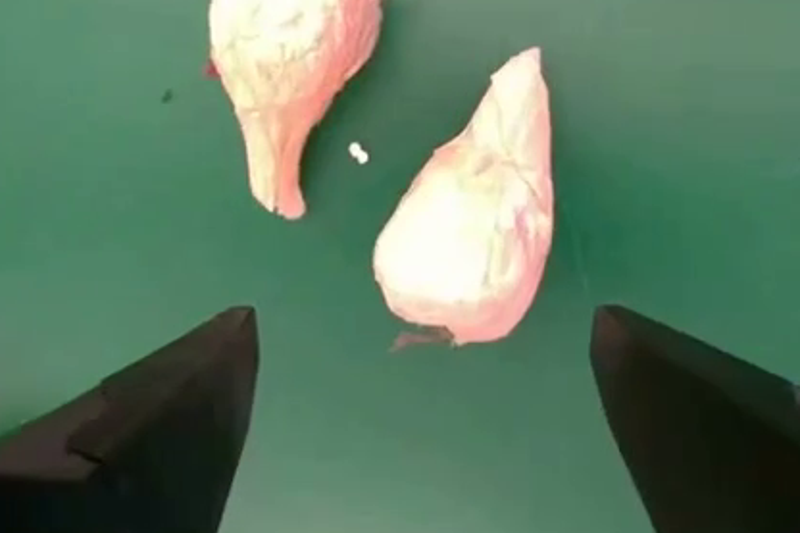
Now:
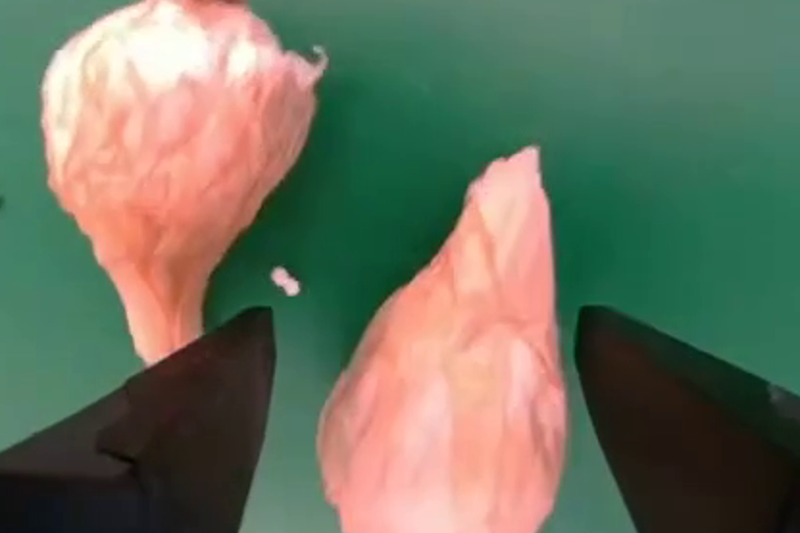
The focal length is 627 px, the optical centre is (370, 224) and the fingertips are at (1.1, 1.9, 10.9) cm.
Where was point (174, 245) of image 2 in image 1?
[285, 96]
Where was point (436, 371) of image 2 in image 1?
[452, 188]
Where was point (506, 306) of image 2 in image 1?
[508, 155]
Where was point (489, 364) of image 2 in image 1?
[491, 185]
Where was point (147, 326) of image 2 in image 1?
[261, 168]
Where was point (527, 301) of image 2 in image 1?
[524, 154]
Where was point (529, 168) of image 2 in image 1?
[532, 61]
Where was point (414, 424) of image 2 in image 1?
[433, 217]
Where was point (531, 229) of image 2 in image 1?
[531, 106]
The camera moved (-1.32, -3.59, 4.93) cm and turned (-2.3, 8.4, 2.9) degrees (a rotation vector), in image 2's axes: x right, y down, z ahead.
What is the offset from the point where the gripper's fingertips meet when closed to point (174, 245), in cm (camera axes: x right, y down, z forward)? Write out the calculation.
Same point in image 1: (285, 96)
Lens distortion: small
Corrected for the turn = (285, 96) rotated by (2.3, -8.4, -2.9) degrees = (180, 72)
Shift in y = 72 - 245 = -173 px
Pixels from centre = 72 - 224 = -152 px
Depth = (focal length * move down - pixels from centre * move ahead) / shift = (627 * (-3.59) - (-152) * 4.93) / (-173) = (-2250.93 - (-749.36)) / (-173) = -1501.57 / (-173) = 8.7 cm
Right of the camera = (x - centre x) * depth / focal length = (174 - 370) * 8.7 / 627 = -2.7 cm
Down from the camera = (y - centre y) * depth / focal length = (245 - 224) * 8.7 / 627 = 0.3 cm
Offset = (right, down, depth) - fingertips = (-2.7, 0.3, 8.7) - (1.1, 1.9, 10.9) = (-3.8, -1.6, -2.2) cm
Would the fingertips close on that exact spot? no
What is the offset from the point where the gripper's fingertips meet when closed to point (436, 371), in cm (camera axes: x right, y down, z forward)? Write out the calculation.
Same point in image 1: (452, 188)
Lens distortion: small
Corrected for the turn = (452, 188) rotated by (2.3, -8.4, -2.9) degrees = (357, 161)
Shift in y = 161 - 371 = -210 px
Pixels from centre = 161 - 224 = -63 px
Depth = (focal length * move down - pixels from centre * move ahead) / shift = (627 * (-3.59) - (-63) * 4.93) / (-210) = (-2250.93 - (-310.59)) / (-210) = -1940.34 / (-210) = 9.2 cm
Right of the camera = (x - centre x) * depth / focal length = (436 - 370) * 9.2 / 627 = 1.0 cm
Down from the camera = (y - centre y) * depth / focal length = (371 - 224) * 9.2 / 627 = 2.2 cm
Offset = (right, down, depth) - fingertips = (1.0, 2.2, 9.2) - (1.1, 1.9, 10.9) = (-0.1, 0.3, -1.7) cm
Would the fingertips close on that exact spot? yes
